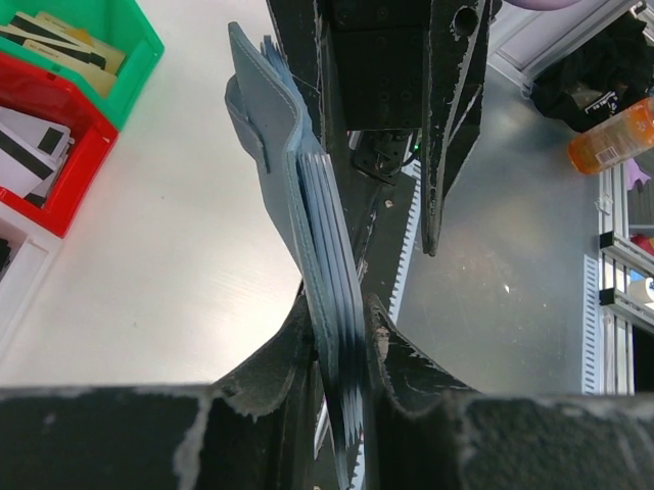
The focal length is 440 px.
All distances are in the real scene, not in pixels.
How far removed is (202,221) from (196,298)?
85 millimetres

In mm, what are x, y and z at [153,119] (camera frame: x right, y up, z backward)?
(-190, 138, -494)

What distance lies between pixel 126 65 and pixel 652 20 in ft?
4.617

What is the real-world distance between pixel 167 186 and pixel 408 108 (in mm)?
341

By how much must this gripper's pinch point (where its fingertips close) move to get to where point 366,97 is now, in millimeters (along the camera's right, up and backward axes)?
(14, 88, -56)

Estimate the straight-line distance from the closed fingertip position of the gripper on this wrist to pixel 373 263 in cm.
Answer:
40.9

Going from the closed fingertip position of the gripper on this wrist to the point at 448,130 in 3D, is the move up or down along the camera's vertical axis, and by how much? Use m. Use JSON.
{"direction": "up", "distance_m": 0.061}

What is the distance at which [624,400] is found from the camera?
3.3 cm

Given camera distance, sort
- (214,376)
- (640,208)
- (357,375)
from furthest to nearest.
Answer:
(640,208) → (214,376) → (357,375)

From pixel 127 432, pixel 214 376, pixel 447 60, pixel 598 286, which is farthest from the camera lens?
pixel 598 286

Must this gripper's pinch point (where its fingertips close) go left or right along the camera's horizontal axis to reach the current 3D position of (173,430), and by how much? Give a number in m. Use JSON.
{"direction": "left", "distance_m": 0.016}

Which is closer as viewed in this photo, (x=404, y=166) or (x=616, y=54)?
(x=404, y=166)

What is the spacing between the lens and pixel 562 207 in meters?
0.760

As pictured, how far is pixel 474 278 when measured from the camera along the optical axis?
2.038 feet

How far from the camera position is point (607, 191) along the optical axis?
83.8 cm

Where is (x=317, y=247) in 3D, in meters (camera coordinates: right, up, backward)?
(-0.002, -0.001, -0.116)

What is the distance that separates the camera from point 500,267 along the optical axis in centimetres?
64.9

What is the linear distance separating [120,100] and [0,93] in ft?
0.318

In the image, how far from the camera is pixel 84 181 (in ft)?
1.349

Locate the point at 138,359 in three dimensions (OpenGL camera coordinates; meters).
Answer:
(-0.175, -0.107, -0.416)

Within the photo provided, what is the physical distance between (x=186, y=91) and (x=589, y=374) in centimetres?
69.9

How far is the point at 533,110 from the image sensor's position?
814 mm

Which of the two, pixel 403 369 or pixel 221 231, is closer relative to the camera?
pixel 403 369

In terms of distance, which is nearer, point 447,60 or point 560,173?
point 447,60

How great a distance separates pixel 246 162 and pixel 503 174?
16.99 inches

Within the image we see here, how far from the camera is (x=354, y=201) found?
57.2 centimetres

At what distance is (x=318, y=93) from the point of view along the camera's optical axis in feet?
0.536
